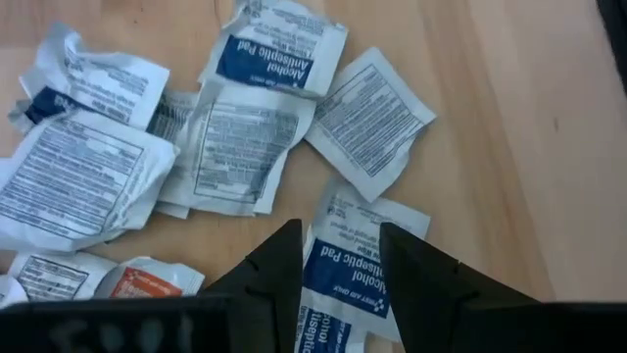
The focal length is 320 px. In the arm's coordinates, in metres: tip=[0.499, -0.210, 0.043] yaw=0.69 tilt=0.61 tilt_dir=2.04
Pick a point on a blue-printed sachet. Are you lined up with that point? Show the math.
Blue-printed sachet: pixel (337, 270)
Where the gripper would land, going straight down: (337, 237)
Gap right in the image: about 0.000 m
Gap up in the image: about -0.012 m
Image right, in the arm's axes = (cos(yaw), sin(yaw)) = (cos(0.69), sin(0.69)) = (0.771, 0.637)
Image up, in the arm's axes = (-sin(yaw), cos(yaw)) = (-0.637, 0.771)
Move = gap right * image right + gap up * image up = 0.000 * (0.771, 0.637) + (-0.012) * (-0.637, 0.771) = (0.008, -0.009) m
Target = tip + move = (0.499, -0.210) + (0.008, -0.009) = (0.507, -0.219) m
Distance to move = sqrt(0.008^2 + (-0.009)^2) = 0.012 m
Lined up (within 0.02 m)? 0.012 < 0.02, so yes
